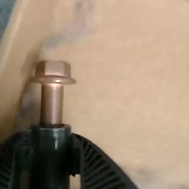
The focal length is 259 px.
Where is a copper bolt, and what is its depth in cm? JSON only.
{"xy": [52, 90], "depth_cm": 11.8}
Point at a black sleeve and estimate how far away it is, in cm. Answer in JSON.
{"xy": [48, 166], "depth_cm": 11.1}
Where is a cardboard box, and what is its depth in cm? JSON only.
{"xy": [150, 96], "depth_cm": 16.9}
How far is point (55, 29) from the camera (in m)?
0.177
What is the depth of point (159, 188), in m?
0.152
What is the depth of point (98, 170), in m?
0.098
